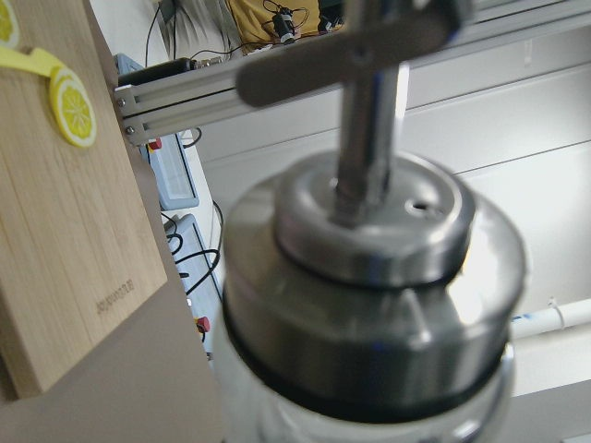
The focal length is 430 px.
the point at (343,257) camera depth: 0.161 m.
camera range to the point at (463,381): 0.180 m.
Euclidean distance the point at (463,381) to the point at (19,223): 0.282 m.
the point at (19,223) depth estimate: 0.283 m.
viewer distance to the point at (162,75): 0.536 m.
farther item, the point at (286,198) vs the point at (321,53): The point at (286,198).
